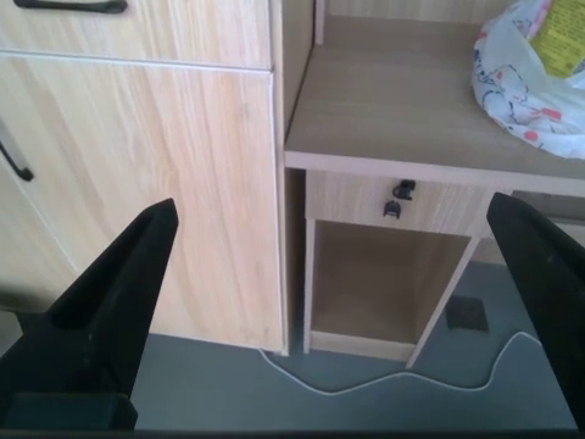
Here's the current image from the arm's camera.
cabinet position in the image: 148,145
